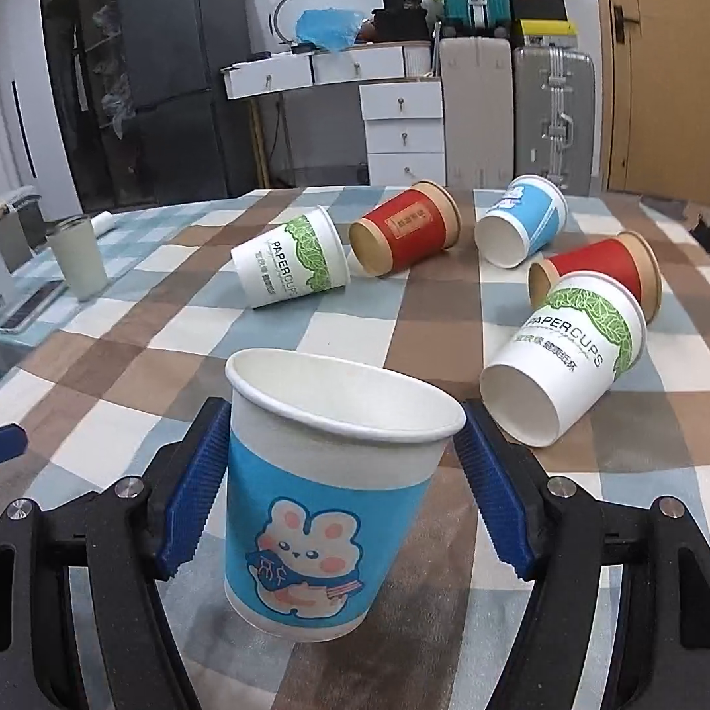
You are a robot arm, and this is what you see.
The red cup at 408,235: how wide?
A: 3 inches
B: 1 inch
=> A
What's the overall length of the red cup at 408,235?
A: 3 inches
B: 7 inches
C: 5 inches
D: 2 inches
=> C
From the small blue cup at 522,231, how far is the blue paper cup at 325,505?
A: 14 inches
B: 6 inches
=> A
What depth does the camera see the red cup at 408,235 at?
A: 15 inches
B: 22 inches
=> A
